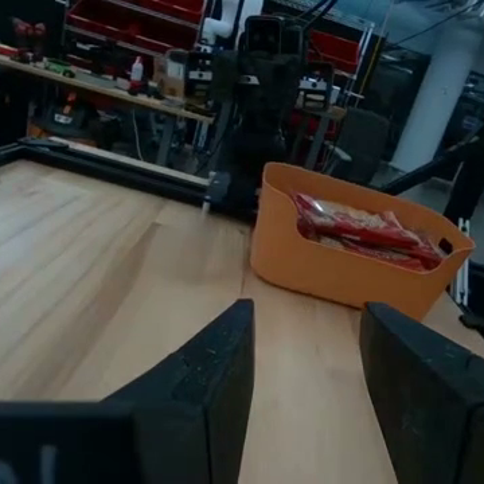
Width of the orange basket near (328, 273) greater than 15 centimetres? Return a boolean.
true

